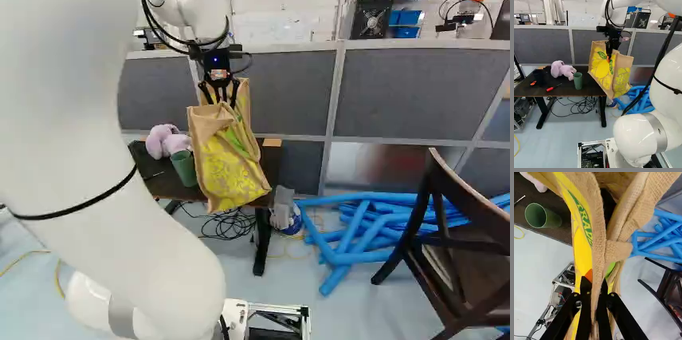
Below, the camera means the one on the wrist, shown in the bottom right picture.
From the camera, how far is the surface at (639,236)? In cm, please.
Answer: 111.7 centimeters
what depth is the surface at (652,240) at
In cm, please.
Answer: 100.8 centimeters
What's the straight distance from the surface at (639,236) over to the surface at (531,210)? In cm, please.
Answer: 112.7 centimeters
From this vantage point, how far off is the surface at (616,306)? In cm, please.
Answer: 10.6 centimeters
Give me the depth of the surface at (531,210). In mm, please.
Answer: 324 millimeters
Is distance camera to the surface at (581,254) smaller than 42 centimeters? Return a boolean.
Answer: true
